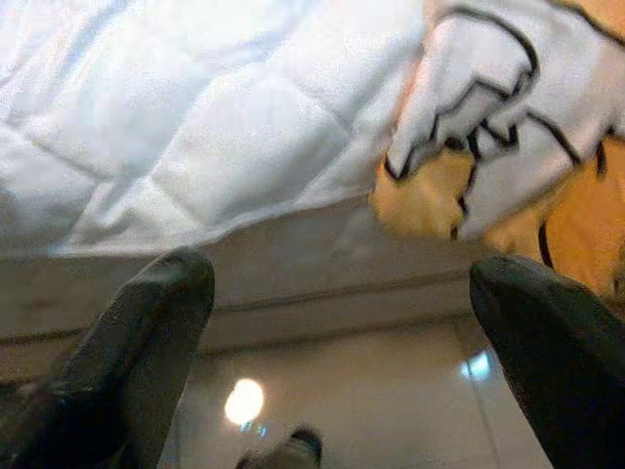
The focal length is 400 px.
The depth of the surface at 190,309 is 0.08 m.
Comparing the surface at 585,101 and the surface at 599,403, the smaller distance from the camera belongs to the surface at 599,403.
A string stretched from the surface at 585,101 to the surface at 190,309 would measure 0.31 m.
